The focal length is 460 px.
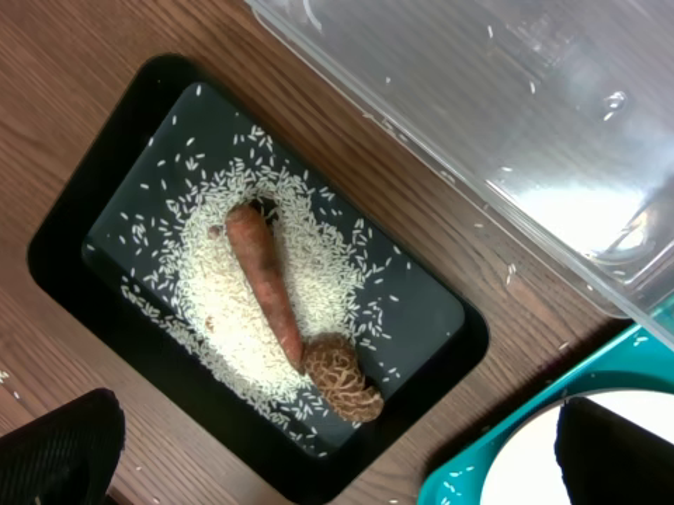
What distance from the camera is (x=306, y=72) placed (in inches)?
11.60

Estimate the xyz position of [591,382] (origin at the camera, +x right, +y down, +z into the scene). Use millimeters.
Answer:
(171, 87, 302)

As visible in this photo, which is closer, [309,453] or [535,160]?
[535,160]

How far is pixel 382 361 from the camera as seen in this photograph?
32.3cm

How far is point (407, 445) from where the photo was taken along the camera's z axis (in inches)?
13.24

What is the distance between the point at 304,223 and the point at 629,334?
0.224 metres

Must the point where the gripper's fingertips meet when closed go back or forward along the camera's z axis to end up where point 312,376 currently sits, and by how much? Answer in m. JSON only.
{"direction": "forward", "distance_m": 0.216}

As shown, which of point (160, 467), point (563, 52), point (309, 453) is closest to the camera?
point (563, 52)

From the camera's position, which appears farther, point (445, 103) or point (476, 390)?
point (476, 390)

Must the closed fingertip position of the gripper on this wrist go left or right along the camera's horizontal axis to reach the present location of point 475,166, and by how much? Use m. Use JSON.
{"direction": "right", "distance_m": 0.087}

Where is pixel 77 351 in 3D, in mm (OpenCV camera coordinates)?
(-207, 79, 364)

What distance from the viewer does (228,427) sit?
0.340 meters

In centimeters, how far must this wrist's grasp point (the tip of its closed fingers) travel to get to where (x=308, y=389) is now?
25.0

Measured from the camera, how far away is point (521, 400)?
0.316m

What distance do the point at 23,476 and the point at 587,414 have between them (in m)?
0.095

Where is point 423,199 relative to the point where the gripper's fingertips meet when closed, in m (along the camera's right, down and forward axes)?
(0.057, -0.069, 0.204)

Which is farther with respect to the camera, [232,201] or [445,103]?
[232,201]

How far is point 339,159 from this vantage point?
30.3 centimetres

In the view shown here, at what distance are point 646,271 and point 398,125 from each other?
0.181 m

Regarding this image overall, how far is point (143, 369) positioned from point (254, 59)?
0.231 metres

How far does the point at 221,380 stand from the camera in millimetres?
345

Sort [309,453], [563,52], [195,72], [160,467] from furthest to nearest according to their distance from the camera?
[160,467], [309,453], [195,72], [563,52]

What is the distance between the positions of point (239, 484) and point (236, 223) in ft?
0.714

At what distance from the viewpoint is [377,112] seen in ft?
0.960

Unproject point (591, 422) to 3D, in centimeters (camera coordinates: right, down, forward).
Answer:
(4.7, 3.2, 8.3)

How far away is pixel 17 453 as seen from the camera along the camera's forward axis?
66 mm

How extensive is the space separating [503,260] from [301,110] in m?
0.166
